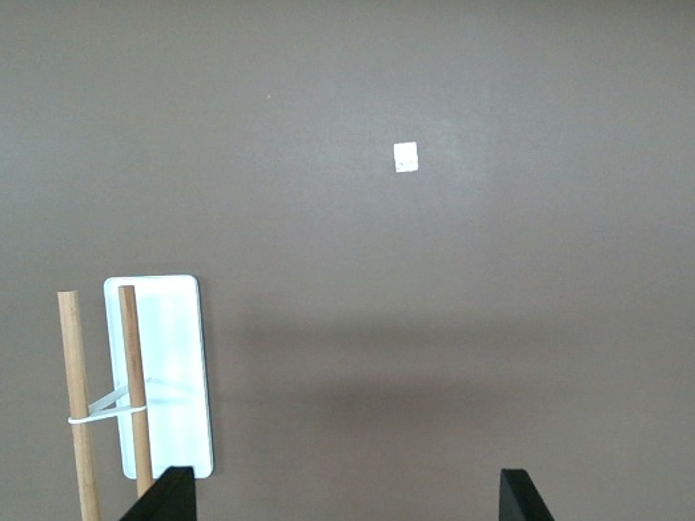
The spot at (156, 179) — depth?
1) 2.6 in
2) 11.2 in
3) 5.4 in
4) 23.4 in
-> 4
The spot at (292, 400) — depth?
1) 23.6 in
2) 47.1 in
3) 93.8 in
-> 1
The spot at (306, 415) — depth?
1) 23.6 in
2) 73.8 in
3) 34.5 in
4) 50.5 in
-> 1
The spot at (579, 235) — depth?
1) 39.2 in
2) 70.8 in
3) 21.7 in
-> 3
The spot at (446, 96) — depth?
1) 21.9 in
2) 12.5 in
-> 1
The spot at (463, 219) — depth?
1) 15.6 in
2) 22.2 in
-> 2
